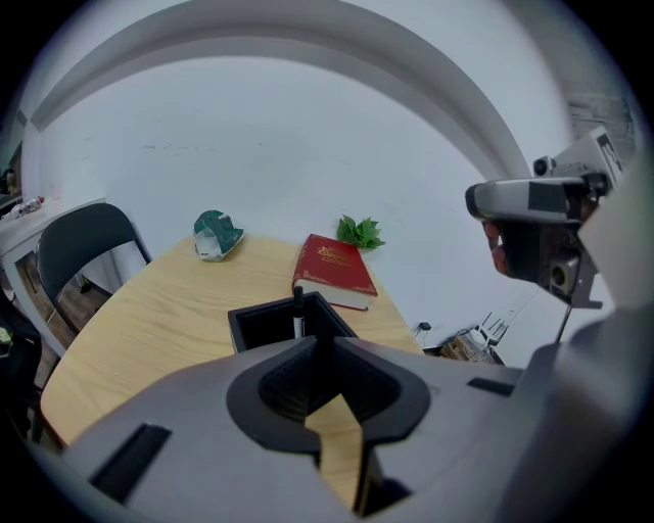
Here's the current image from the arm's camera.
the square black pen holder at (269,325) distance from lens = 133 mm
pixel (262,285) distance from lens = 314 mm
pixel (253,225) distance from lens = 496 mm
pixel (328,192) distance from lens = 481 mm
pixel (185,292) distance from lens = 224 mm
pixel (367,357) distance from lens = 74 mm
